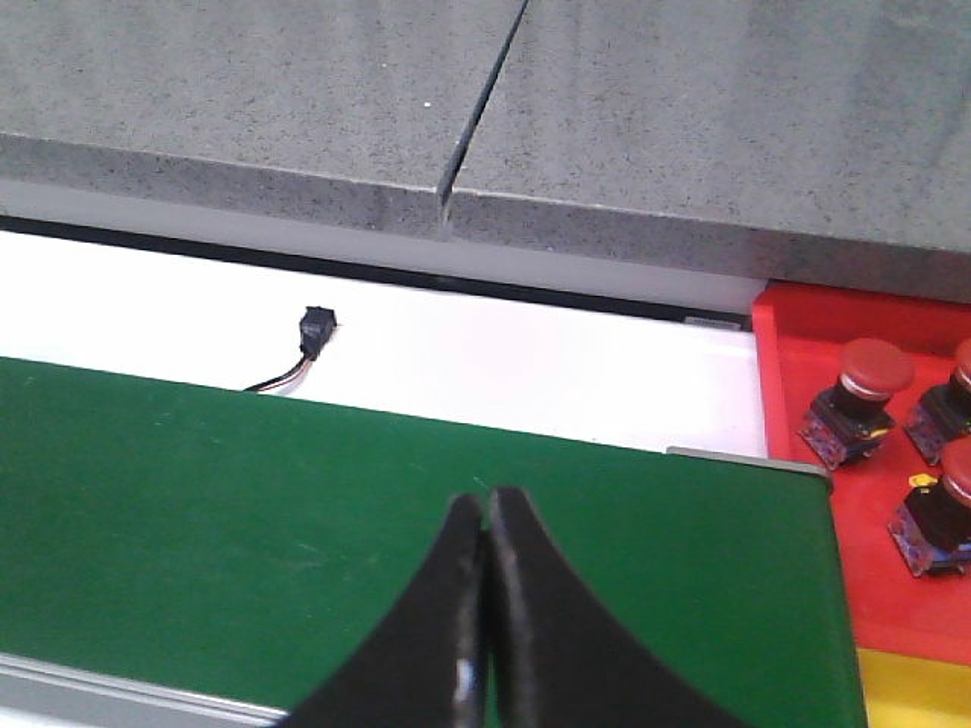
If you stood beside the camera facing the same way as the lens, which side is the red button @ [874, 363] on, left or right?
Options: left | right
right
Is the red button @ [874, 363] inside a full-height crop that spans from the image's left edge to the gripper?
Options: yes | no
no
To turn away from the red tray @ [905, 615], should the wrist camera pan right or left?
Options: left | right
left
